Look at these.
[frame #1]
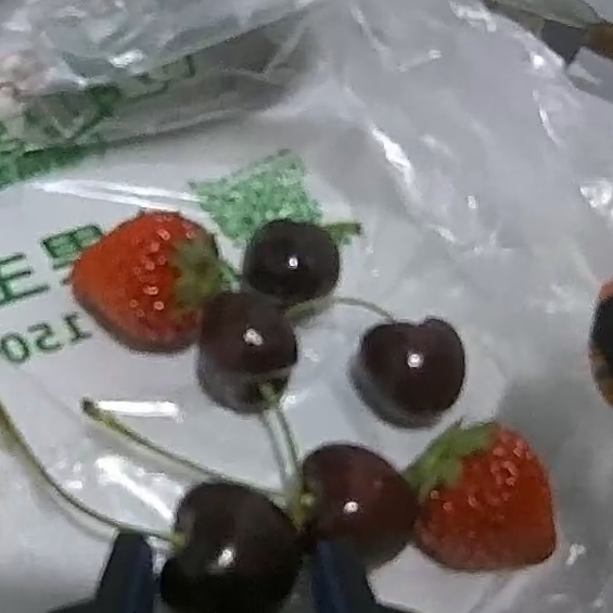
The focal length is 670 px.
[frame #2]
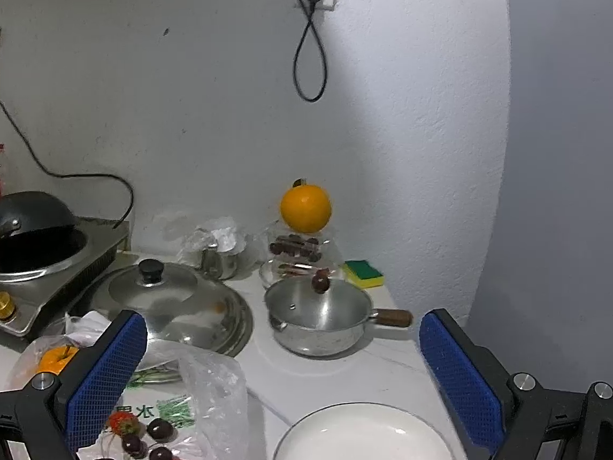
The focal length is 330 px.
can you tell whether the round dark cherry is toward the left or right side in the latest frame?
left
